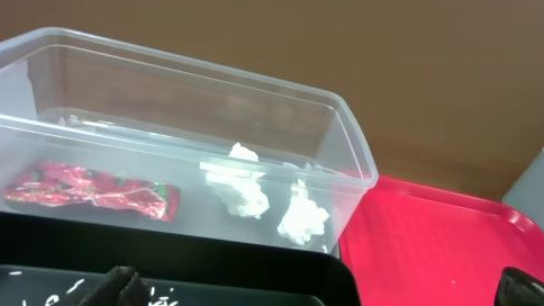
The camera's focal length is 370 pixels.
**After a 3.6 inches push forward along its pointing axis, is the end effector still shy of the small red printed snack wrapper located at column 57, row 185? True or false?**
True.

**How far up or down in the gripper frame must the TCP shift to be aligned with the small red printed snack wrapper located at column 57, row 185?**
2.4 inches down.

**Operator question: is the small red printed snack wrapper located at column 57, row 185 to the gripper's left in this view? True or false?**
True.

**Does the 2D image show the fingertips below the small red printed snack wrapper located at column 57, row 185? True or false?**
True.

